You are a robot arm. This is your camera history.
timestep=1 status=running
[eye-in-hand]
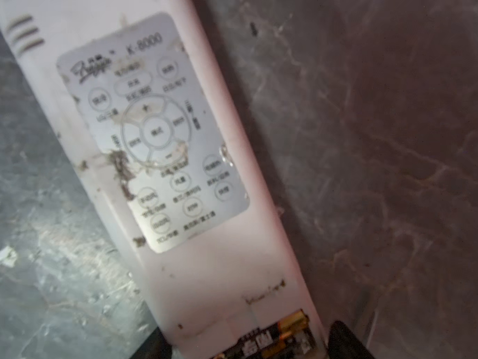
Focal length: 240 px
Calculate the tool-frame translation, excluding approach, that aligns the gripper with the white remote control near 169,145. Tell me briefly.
Shift it 2.3 cm left and 7.0 cm up.
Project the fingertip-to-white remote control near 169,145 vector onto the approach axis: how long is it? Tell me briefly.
Close to 1.2 cm.
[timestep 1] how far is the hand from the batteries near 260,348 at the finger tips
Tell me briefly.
Looks like 1.1 cm.
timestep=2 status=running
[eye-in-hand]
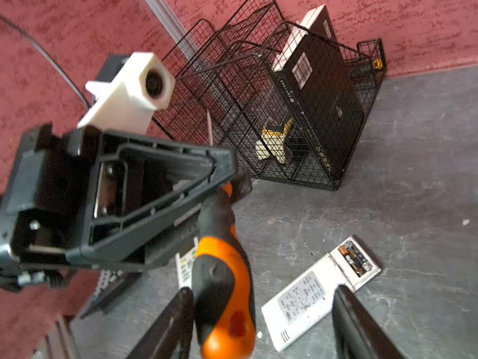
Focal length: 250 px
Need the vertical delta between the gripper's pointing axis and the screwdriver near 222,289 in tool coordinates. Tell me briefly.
Looks like 0.4 cm up.
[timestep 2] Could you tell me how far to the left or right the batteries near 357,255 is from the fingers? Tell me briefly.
Maybe 12.9 cm right.
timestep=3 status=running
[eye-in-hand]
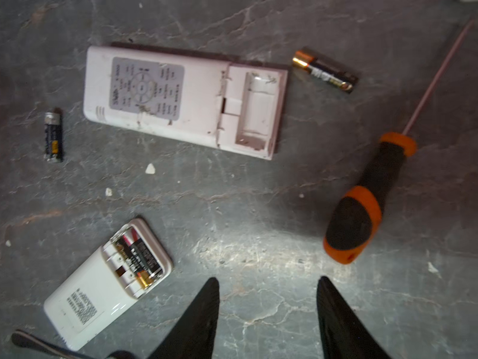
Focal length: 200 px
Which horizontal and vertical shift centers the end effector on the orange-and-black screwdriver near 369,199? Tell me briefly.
You'd go 6.2 cm right and 2.3 cm up.
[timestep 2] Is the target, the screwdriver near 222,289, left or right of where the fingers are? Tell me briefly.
I'm going with left.
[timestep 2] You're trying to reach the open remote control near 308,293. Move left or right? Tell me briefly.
That's right.
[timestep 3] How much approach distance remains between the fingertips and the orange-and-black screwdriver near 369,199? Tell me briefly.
3.5 cm or so.
